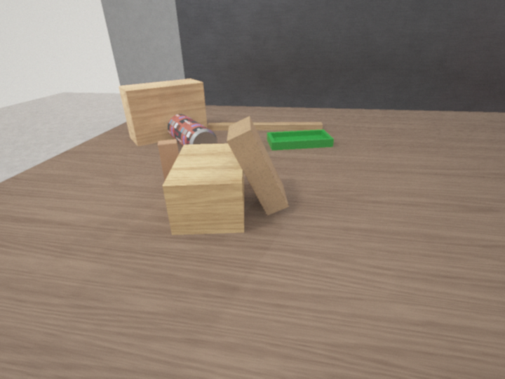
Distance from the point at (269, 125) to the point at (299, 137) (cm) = 9.5 centimeters
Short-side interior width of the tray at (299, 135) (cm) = 5.0 centimeters
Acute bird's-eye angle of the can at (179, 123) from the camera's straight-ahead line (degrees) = 31°
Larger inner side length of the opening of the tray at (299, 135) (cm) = 10.6 centimeters
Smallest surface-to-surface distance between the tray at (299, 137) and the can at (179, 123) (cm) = 10.0 centimeters
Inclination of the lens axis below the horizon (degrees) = 29°
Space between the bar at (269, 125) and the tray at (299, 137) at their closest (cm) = 4.8 centimeters
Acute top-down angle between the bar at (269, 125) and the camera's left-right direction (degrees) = 3°
